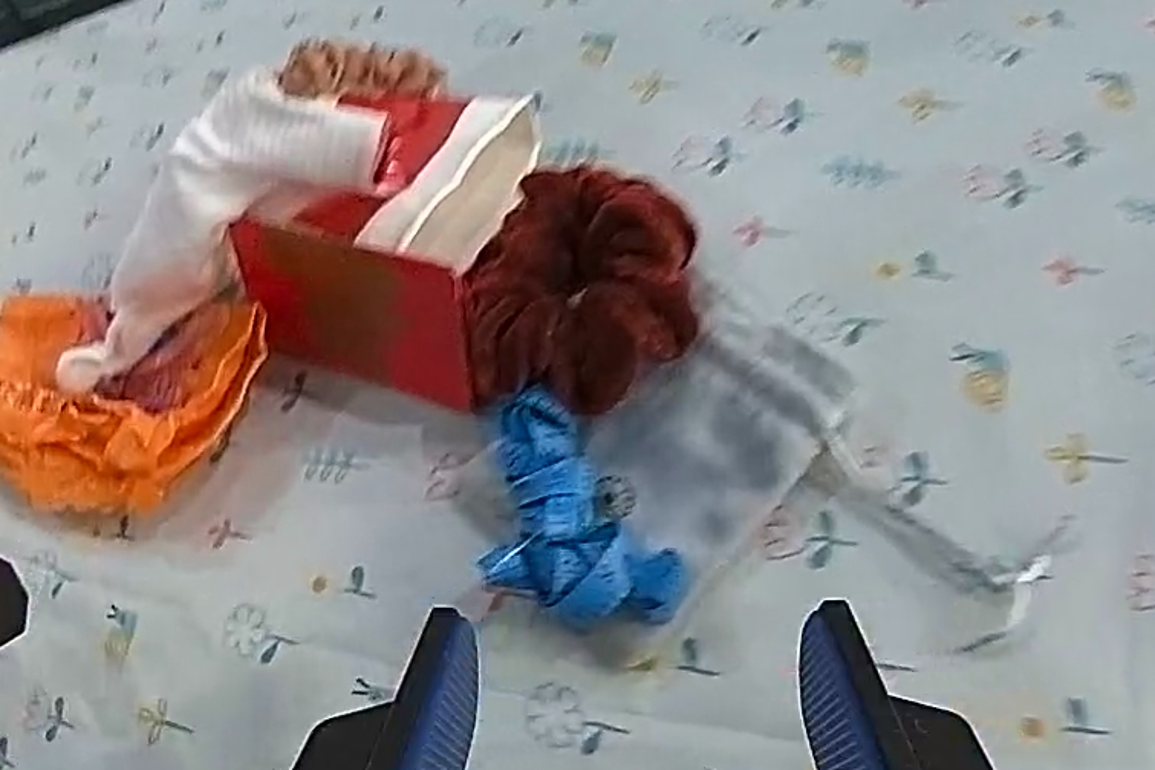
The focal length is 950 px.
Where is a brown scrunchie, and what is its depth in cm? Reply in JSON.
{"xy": [574, 294], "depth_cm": 27.2}
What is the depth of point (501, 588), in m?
0.256
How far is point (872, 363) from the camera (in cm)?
26.9
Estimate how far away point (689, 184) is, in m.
0.316
